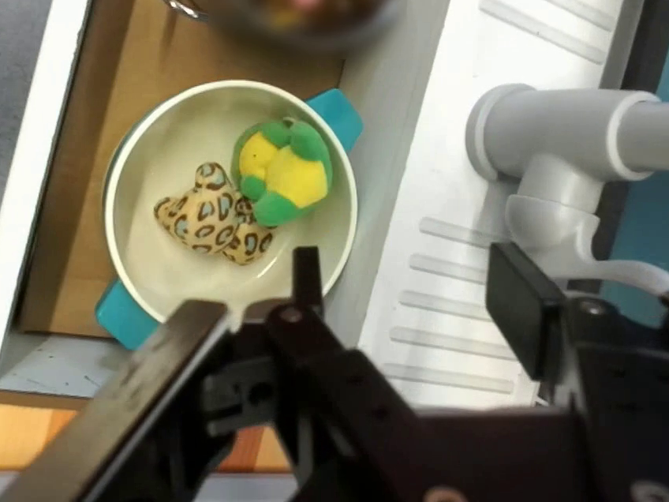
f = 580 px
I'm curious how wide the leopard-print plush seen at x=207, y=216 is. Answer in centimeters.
5.0
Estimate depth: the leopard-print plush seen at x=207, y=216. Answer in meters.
0.295
